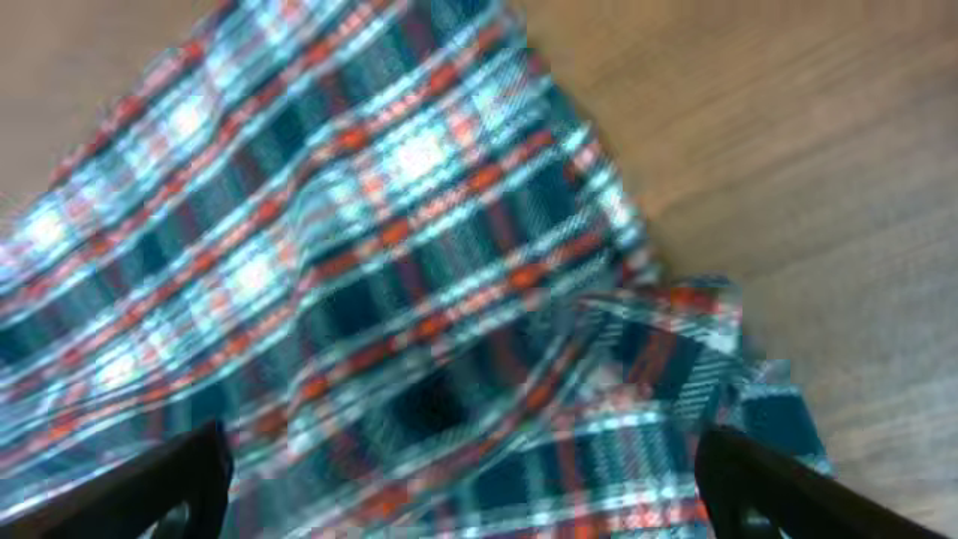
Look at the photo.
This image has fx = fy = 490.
Measured left/right from the fingertips, the plaid cloth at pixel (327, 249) sits 2.2 inches to the left.
On the wrist cam picture, the plaid cloth is away from where the fingers aim, vertically, by 0.1 inches up.
Only counting the approach direction, the plaid cloth is forward of the fingertip plane by 3.8 inches.
